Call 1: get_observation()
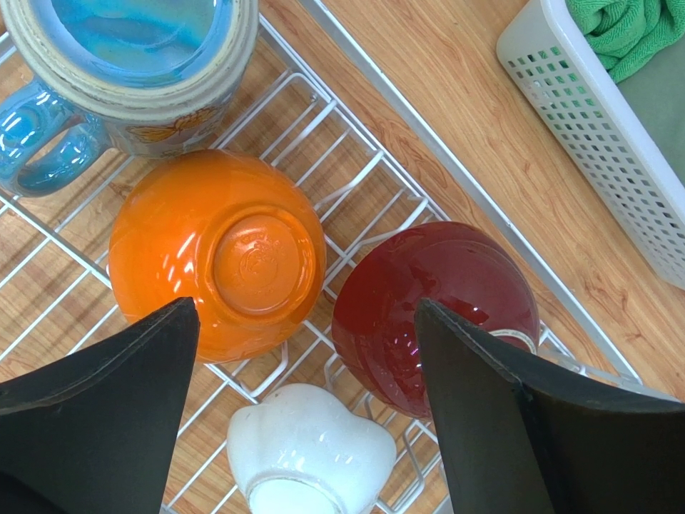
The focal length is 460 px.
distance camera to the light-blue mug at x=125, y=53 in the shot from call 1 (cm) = 14.7
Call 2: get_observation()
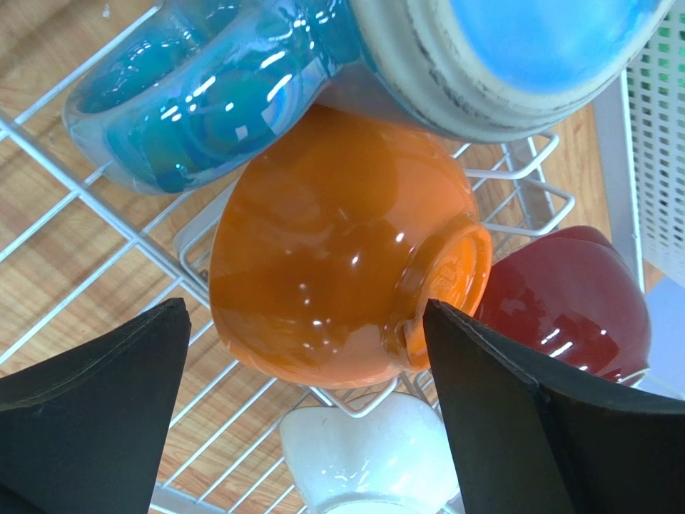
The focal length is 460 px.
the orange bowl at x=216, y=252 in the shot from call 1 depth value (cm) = 19.1
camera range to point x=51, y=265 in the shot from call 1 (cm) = 28.1
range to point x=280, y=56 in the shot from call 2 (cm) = 7.2
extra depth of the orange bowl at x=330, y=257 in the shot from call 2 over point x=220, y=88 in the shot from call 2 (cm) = 6.4
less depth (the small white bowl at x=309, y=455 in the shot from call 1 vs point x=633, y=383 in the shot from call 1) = small white bowl at x=309, y=455 in the shot from call 1
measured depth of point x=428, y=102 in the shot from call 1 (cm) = 36.0
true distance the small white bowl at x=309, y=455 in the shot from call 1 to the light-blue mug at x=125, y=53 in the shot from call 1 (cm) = 19.6
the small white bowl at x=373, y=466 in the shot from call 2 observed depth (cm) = 20.9
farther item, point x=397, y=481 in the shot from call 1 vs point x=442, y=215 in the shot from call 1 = point x=397, y=481 in the shot from call 1
